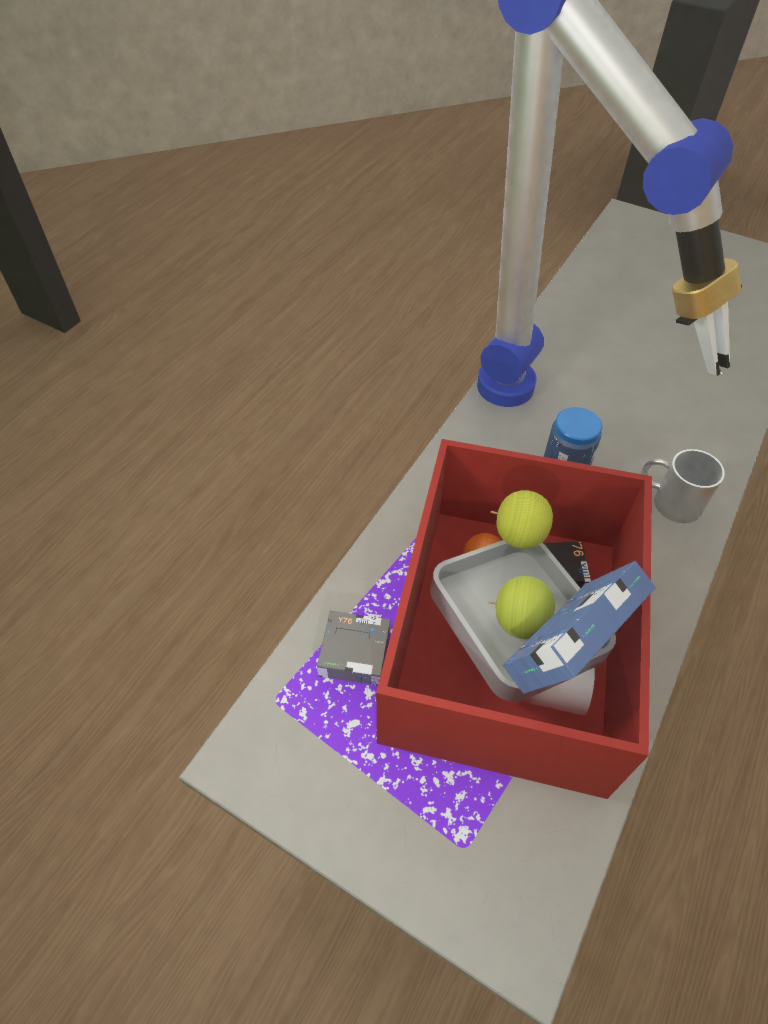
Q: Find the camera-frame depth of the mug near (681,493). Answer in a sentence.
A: The mug near (681,493) is at a depth of 110.0 centimeters.
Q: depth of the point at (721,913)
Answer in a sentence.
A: Relative to the camera, the point at (721,913) sits at a depth of 135.2 centimeters.
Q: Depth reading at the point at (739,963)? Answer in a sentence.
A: The point at (739,963) is at a depth of 130.4 centimeters.
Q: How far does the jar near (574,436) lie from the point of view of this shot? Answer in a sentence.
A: The jar near (574,436) lies at roughly 109.1 centimeters from the camera.
